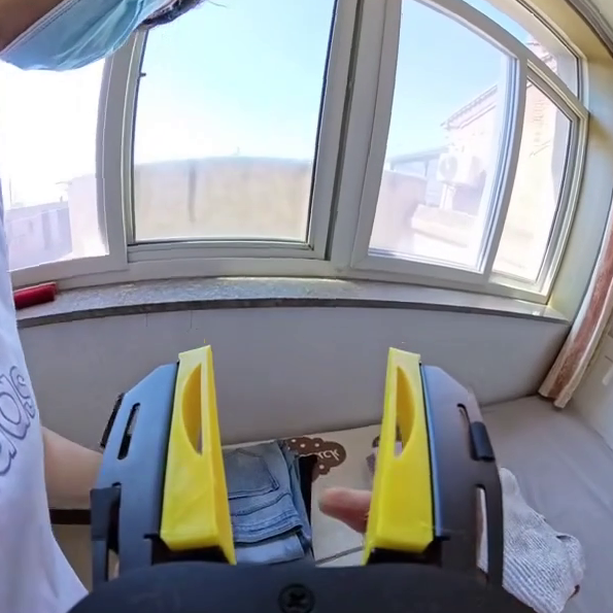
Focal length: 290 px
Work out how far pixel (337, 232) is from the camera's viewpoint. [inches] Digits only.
50.0
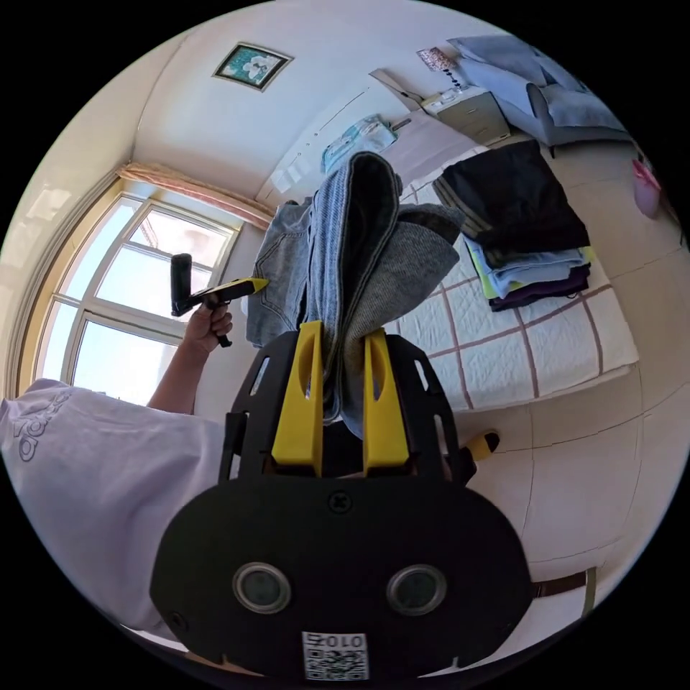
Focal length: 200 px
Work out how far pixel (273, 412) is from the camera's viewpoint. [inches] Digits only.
2.9
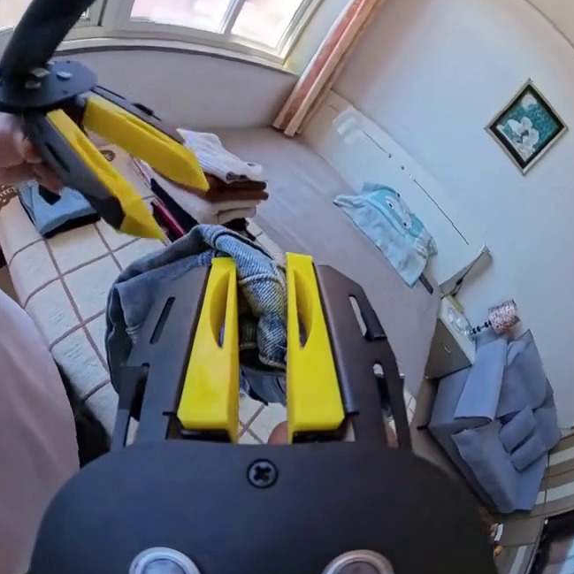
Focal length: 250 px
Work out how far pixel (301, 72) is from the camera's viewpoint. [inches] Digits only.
67.8
